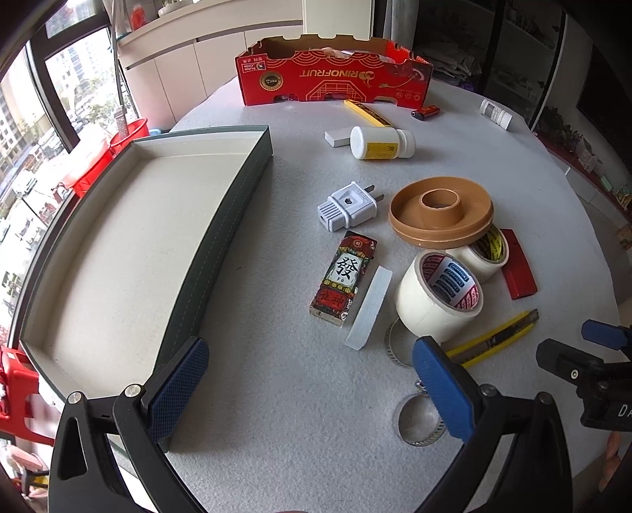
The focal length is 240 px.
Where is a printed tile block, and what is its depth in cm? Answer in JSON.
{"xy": [344, 278], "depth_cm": 15.6}
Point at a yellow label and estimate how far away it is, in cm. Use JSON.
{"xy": [381, 144], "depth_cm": 20.4}
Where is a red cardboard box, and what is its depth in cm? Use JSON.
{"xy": [336, 79], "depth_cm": 27.3}
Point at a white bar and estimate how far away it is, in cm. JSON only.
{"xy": [369, 308], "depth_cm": 13.4}
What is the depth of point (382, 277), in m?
0.143
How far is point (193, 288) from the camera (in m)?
0.138
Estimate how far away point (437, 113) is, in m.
0.304
